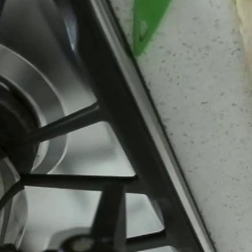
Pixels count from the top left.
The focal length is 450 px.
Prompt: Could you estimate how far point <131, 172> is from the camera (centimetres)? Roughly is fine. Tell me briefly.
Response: The depth is 39 cm.

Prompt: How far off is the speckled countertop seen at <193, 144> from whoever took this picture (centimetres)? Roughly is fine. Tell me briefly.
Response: It's 35 cm away.

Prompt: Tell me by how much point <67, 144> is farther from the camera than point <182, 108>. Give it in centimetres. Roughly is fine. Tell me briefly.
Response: About 7 cm.

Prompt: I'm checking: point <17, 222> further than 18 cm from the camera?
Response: yes

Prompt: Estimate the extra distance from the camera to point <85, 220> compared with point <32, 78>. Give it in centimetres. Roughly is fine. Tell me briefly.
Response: Looks like 7 cm.

